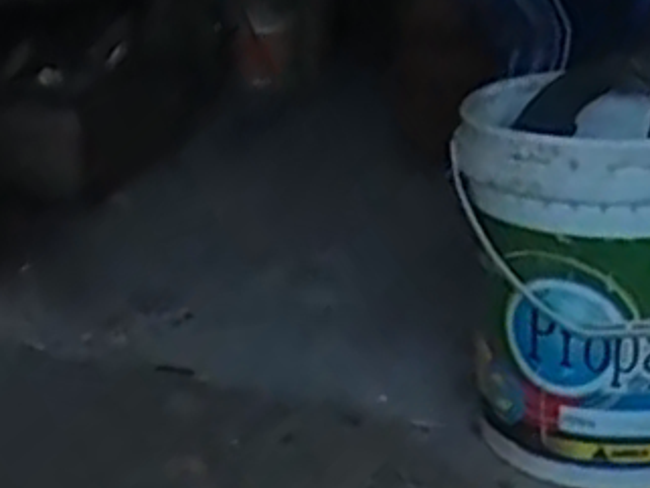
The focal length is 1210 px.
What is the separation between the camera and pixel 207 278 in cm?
173.1

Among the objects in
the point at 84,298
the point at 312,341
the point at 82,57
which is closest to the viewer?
the point at 312,341

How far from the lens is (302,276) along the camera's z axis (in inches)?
70.14

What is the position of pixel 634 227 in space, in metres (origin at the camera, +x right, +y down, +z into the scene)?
(0.279, -0.014, 1.106)

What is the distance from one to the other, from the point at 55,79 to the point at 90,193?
22.2cm

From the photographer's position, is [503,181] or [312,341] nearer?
[503,181]

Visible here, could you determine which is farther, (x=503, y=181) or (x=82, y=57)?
(x=82, y=57)

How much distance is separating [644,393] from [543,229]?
0.192m

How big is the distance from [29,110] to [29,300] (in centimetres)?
48.9

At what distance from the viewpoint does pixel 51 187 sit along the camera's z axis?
7.105ft

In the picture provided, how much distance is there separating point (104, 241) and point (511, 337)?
84.0 cm

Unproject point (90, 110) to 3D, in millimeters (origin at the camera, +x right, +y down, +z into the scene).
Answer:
(-421, -240, 2149)

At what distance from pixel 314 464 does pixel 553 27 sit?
797mm

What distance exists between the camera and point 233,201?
1.881 m

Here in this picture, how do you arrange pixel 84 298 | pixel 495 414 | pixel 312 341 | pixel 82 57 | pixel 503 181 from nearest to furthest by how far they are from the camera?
1. pixel 503 181
2. pixel 495 414
3. pixel 312 341
4. pixel 84 298
5. pixel 82 57

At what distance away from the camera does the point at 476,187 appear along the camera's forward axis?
3.828 ft

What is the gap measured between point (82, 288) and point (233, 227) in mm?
249

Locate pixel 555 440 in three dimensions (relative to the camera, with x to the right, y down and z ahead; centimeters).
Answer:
(22.9, 19.5, 120.8)

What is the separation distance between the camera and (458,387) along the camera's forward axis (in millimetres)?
1361

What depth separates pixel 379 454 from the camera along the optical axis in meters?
1.294

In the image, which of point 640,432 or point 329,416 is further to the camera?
point 329,416

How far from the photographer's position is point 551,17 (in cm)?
175.7

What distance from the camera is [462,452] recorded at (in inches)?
50.29
